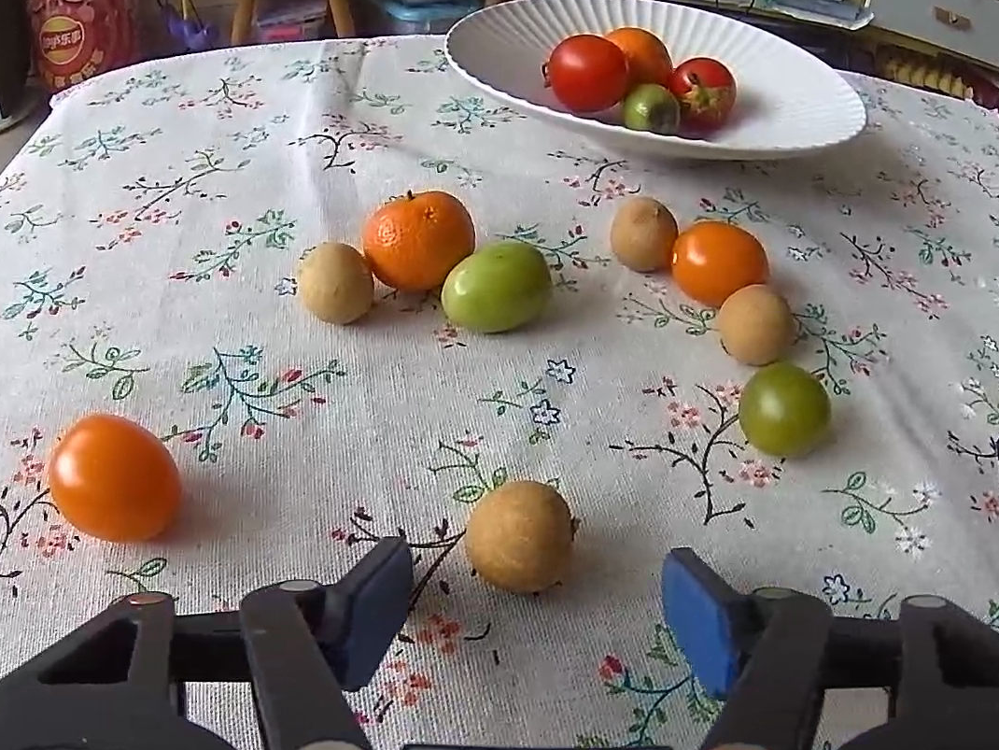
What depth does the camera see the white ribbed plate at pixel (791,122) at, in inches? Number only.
12.3
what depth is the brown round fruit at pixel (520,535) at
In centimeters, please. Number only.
15.1
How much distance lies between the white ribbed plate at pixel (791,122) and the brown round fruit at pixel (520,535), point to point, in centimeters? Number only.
26.6
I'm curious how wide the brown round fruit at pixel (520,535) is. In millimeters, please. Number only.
25
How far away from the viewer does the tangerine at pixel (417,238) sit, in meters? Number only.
0.215
